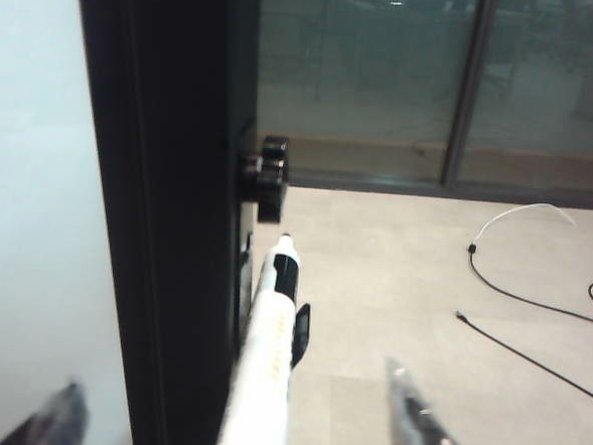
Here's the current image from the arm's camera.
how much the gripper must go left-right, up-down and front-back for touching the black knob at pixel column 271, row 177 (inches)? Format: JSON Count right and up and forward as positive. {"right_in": 0.3, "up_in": 1.2, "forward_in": 1.4}
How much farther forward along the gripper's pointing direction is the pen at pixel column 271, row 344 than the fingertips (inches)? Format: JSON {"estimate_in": 1.0}
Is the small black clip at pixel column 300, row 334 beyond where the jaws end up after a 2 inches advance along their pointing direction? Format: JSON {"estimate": false}
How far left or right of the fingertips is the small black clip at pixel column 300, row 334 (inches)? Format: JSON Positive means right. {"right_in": 0.6}
